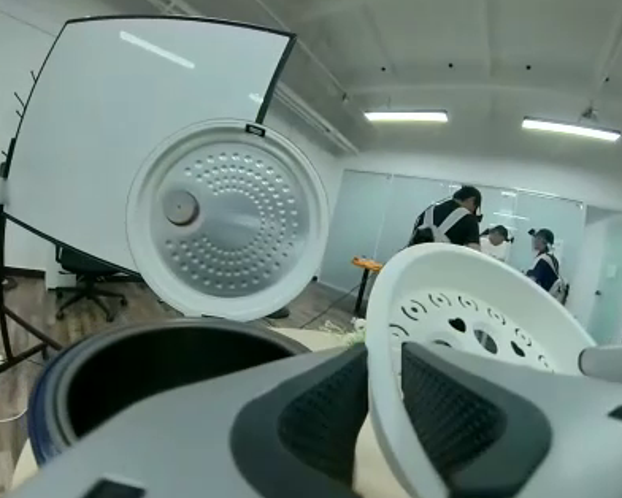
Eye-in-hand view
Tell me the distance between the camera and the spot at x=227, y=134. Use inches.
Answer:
Maybe 12.1 inches.
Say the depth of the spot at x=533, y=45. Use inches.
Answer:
Its depth is about 52.3 inches.
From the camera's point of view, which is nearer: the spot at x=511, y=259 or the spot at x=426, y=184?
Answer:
The spot at x=511, y=259 is nearer.
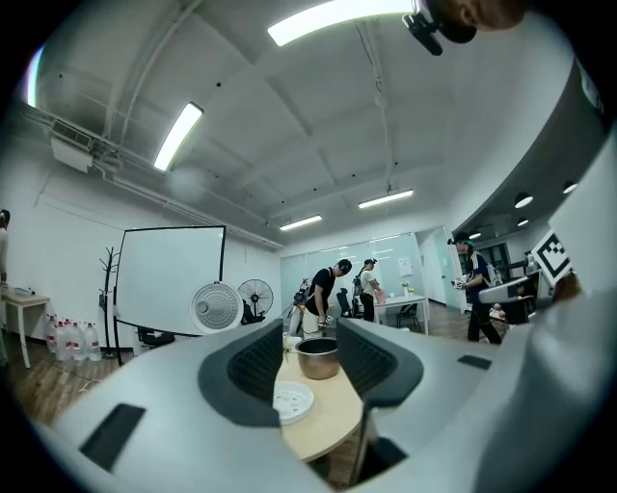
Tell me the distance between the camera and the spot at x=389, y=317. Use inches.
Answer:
Maybe 121.1 inches.
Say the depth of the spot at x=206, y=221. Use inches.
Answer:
Its depth is about 112.0 inches.
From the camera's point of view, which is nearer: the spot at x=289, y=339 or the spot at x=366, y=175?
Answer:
The spot at x=289, y=339 is nearer.
